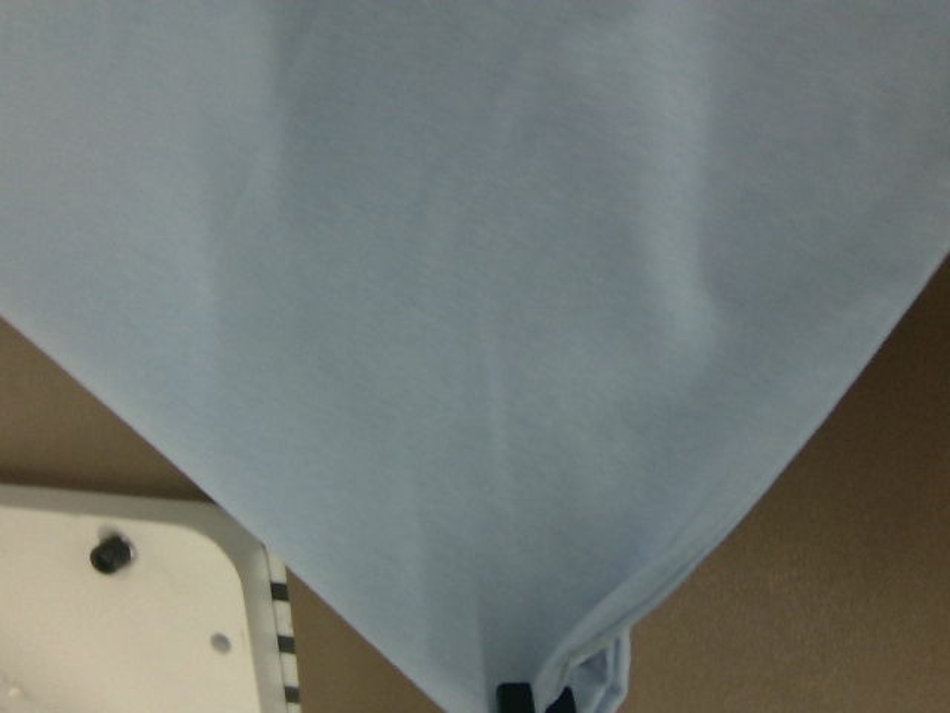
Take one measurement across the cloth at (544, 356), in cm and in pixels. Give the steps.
True size: about 21.4 cm
Edge pixels: (51, 356), (870, 356)
Size in the image = 870 - 51 = 819 px
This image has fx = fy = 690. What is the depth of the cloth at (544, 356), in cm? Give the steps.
Depth = focal length * true size / size in the image = 690 * 21.4 / 819 = 18.0 cm
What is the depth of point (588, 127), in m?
0.16
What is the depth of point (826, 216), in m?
0.16
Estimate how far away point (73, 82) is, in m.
0.18
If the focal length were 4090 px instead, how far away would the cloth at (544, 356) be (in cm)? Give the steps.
Depth = focal length * true size / size in the image = 4090 * 21.4 / 819 = 106.9 cm
